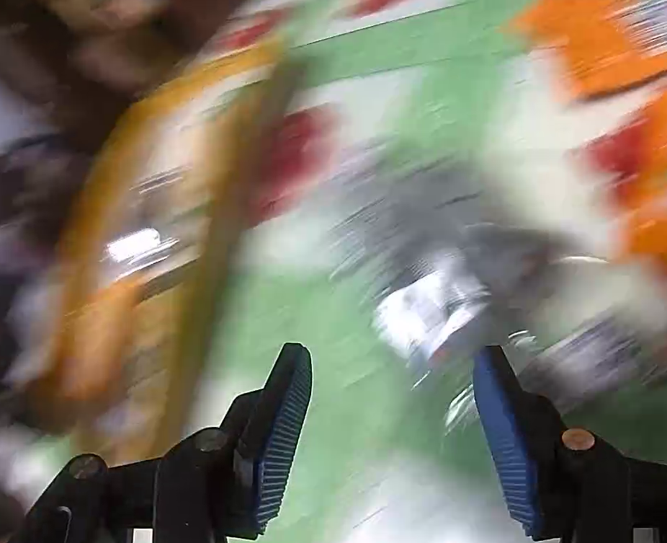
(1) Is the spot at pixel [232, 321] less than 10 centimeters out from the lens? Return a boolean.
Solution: False
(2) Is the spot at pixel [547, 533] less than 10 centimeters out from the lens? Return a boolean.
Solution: True
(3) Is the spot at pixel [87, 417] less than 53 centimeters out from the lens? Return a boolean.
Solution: True
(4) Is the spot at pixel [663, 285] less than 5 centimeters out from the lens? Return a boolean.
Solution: False
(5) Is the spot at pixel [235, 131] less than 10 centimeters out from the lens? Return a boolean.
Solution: False
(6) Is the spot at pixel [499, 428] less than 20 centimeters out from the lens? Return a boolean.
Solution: True
